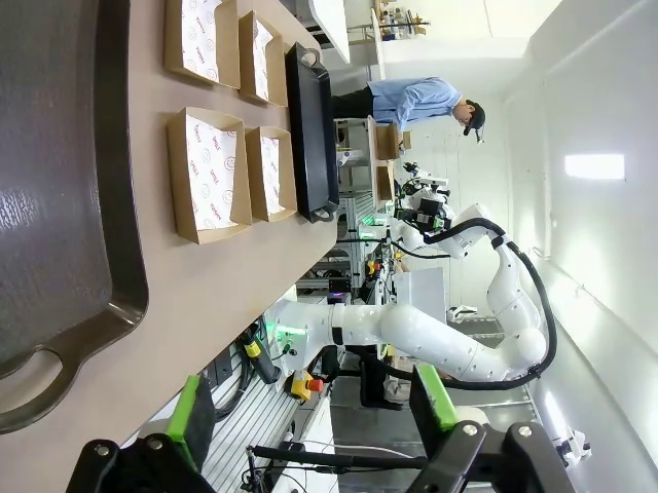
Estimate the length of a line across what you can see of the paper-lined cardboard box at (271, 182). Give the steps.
Physical size ≈ 15.9 cm
Edge pixels: (267, 126), (275, 220)
Size in the image = √((275 − 267)² + (220 − 126)²) = 94 px
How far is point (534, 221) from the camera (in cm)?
417.2
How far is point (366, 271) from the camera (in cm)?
266.8
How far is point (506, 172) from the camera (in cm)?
432.6
